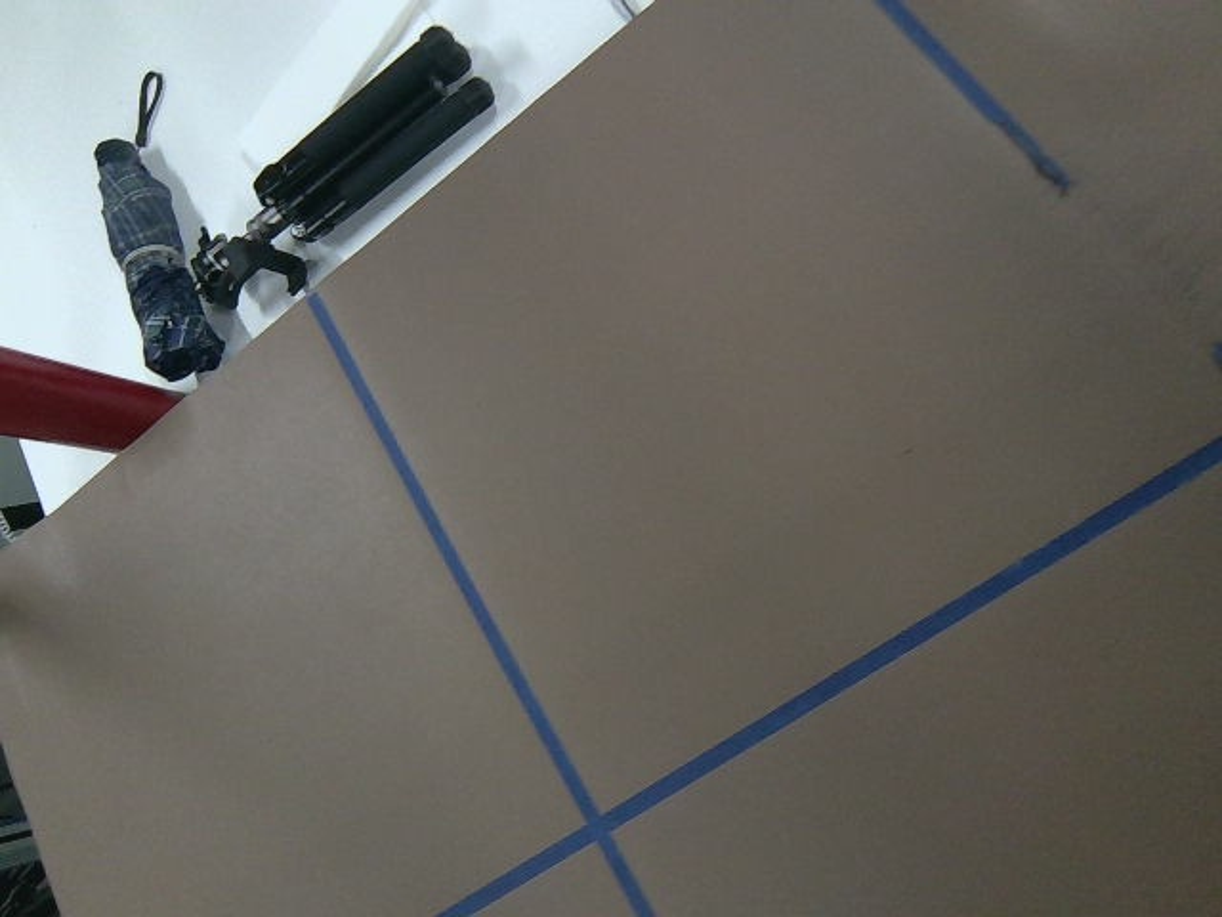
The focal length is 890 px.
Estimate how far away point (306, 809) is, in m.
0.572
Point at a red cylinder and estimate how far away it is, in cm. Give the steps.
Position in the image: (52, 402)
Edges: (72, 445), (91, 371)
Apparent size = √((91 - 72)² + (445 - 371)²) = 76 px
Real size ≈ 5.9 cm
Depth = focal length × real size / apparent size = 890 × 5.9 / 76 = 69.1 cm
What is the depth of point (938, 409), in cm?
46.6
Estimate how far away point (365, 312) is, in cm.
60.6
